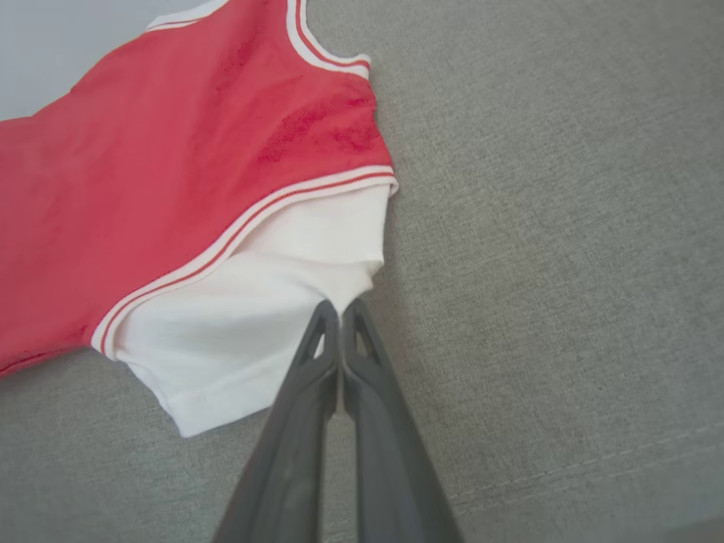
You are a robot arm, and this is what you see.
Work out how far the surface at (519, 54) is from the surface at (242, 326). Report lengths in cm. Approximately 18.9cm
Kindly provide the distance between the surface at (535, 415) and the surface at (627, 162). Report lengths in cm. Approximately 10.9cm
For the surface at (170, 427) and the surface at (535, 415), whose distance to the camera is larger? The surface at (170, 427)
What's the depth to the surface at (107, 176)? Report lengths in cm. Approximately 24.8cm
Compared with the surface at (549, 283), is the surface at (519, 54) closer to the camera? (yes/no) No
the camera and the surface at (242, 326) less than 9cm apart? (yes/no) No
